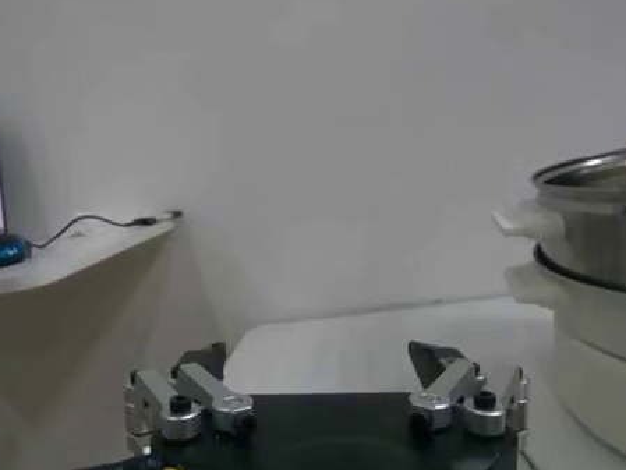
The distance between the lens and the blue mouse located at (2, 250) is 55.9 centimetres.
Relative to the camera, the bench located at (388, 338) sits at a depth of 65.5 centimetres.
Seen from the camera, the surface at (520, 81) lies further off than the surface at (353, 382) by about 12.9 centimetres.
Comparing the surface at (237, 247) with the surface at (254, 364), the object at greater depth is the surface at (237, 247).
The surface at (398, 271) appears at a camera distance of 75.4 centimetres.
